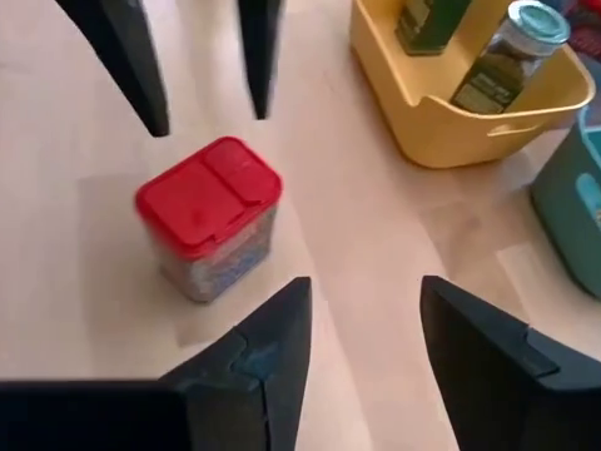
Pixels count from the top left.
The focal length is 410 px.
| camera range to point <164, 194> | 0.200 m |
| depth of point <261, 133> | 0.339 m |
| spatial distance point <164, 194> to point <559, 192> | 0.286 m |
| measured depth of point <430, 203> | 0.323 m |
